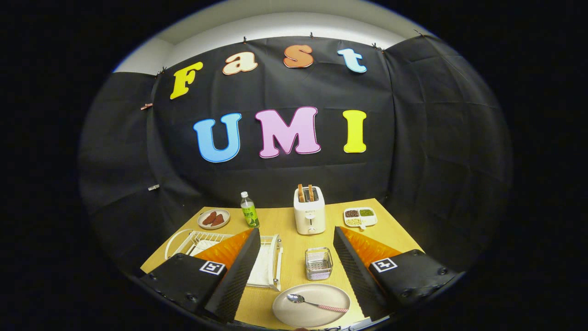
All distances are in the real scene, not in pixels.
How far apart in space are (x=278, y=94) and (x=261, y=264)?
0.913 m

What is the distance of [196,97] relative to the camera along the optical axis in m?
0.670

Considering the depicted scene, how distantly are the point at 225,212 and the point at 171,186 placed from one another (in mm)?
515

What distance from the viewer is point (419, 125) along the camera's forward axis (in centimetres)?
65.6

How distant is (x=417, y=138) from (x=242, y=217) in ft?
3.808

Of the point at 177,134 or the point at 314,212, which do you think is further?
the point at 177,134

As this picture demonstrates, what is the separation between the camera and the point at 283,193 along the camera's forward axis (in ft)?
2.887

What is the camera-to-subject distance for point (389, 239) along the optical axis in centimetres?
44.7

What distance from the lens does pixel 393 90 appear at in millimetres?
740

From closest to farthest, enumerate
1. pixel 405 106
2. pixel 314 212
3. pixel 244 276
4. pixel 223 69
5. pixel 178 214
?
pixel 244 276, pixel 314 212, pixel 223 69, pixel 405 106, pixel 178 214

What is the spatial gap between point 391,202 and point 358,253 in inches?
43.60

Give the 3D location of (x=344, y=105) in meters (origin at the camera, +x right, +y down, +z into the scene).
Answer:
(0.269, -0.443, 0.778)

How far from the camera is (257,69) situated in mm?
668

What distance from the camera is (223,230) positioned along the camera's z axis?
61.3cm

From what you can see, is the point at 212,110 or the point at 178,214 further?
the point at 178,214

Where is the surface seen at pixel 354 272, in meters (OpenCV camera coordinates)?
(0.037, 0.077, 0.072)

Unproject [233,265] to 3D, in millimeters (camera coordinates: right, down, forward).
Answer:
(-42, 69, 71)

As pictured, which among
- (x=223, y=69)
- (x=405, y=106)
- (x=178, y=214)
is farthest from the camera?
(x=178, y=214)

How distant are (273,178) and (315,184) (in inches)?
9.78

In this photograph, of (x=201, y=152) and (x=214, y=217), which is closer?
(x=214, y=217)

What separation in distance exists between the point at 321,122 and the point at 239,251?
2.686 ft

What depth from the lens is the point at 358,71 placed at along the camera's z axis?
0.713 meters

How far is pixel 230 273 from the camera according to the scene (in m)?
0.061
